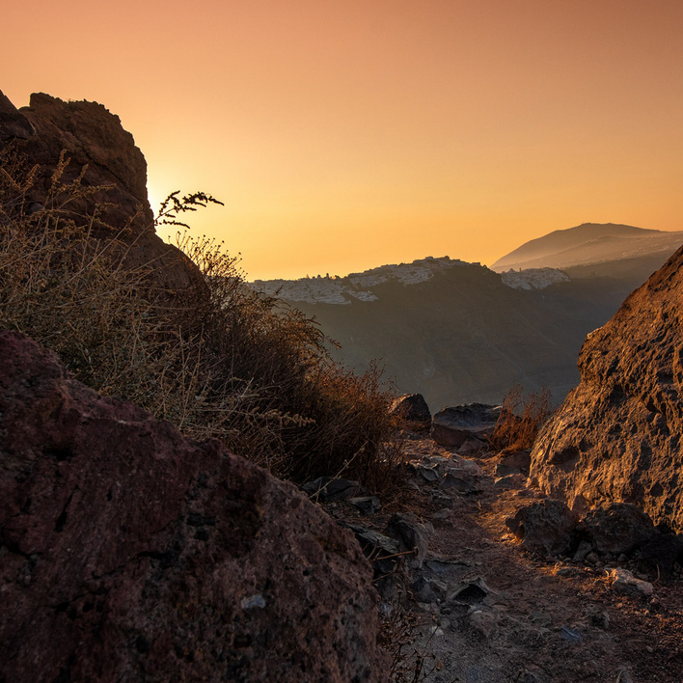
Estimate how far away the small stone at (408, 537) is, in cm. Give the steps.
Opposite edges: (391, 516), (426, 556)
Real size ≈ 38.7 cm
Apparent size = √((426 − 391)² + (556 − 516)²) = 53 px
Focal length ≈ 580 px
Depth = focal length × real size ÷ apparent size = 580 × 38.7 ÷ 53 = 423.5 cm
